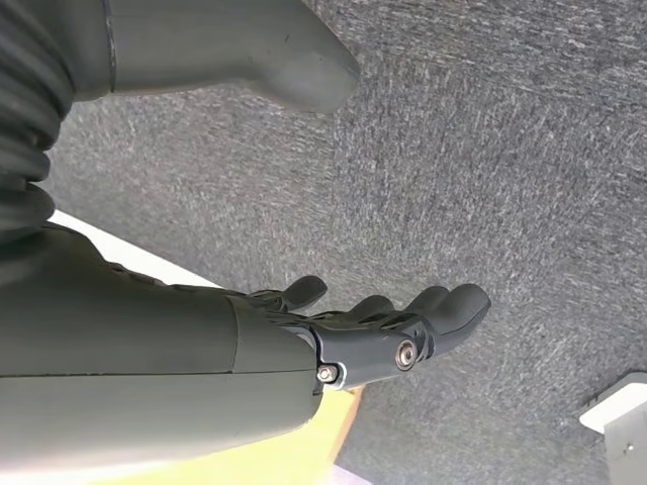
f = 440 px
Work out how far pixel <313, 138> is from the camera's viewpoint. In mm, please.
around 919 millimeters
What's the camera's distance to pixel <294, 173>, in mm?
around 1019 millimeters
Check: pixel <347, 462> nearer than 1000 millimeters to camera?
no
between pixel <518, 430> and pixel <329, 186> which is further from camera
pixel <518, 430>
camera to pixel <592, 423> distance pls
In mm, please.
around 1120 millimeters
Find the depth of pixel <269, 251>. In mm, please.
around 1296 millimeters
